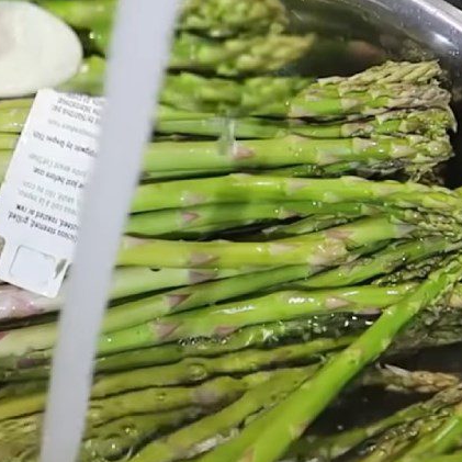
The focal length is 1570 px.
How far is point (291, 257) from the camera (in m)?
0.550
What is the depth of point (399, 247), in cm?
56.9
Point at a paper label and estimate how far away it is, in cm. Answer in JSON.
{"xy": [46, 190], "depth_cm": 55.1}
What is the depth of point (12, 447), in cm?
54.2
